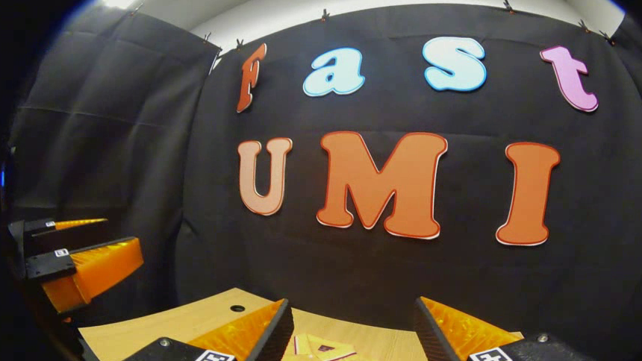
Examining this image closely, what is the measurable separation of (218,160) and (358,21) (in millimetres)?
862

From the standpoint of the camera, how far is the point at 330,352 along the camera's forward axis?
1.507 ft

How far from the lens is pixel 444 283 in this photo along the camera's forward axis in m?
0.54

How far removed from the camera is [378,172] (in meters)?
0.64

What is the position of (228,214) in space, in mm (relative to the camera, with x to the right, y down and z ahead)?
(-381, 149, 914)

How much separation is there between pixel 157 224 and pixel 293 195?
621mm

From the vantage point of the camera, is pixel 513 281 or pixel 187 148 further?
pixel 187 148

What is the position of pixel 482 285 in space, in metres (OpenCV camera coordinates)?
(0.445, 0.329, 0.493)

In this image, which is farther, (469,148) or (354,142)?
(354,142)

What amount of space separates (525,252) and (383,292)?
0.44 m

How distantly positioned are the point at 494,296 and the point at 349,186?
0.58 metres

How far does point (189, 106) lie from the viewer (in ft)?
3.28

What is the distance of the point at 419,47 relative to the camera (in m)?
0.62

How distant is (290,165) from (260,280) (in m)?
0.51

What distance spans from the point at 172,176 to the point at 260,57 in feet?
2.31

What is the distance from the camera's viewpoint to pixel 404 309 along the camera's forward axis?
1.937ft

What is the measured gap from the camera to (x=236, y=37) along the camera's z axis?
3.791ft

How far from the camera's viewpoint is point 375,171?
0.64m

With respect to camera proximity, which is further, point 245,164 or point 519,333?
point 245,164

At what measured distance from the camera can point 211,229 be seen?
2.942 feet

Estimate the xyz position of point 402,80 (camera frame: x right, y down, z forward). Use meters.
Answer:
(0.237, -0.352, 0.638)
